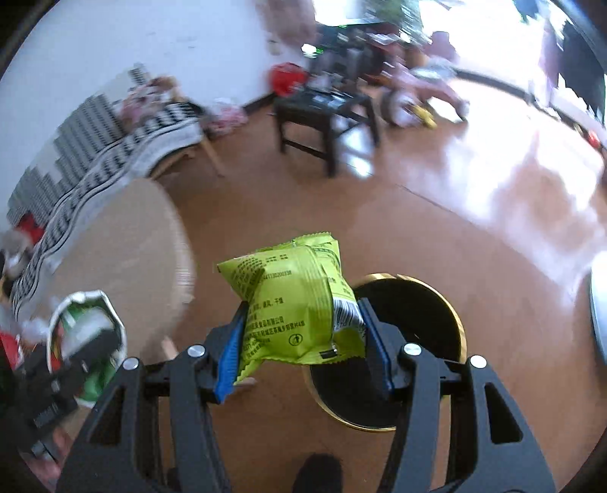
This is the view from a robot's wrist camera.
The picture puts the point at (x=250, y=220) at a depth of 0.907 m.
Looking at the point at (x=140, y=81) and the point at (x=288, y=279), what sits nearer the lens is the point at (x=288, y=279).
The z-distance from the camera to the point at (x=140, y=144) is 0.764 m.
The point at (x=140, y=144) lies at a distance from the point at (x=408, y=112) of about 1.336 m.
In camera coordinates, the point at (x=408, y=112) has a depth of 1.004 m.
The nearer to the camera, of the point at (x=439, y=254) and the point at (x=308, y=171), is the point at (x=439, y=254).
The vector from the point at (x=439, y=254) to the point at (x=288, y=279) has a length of 0.669 m.
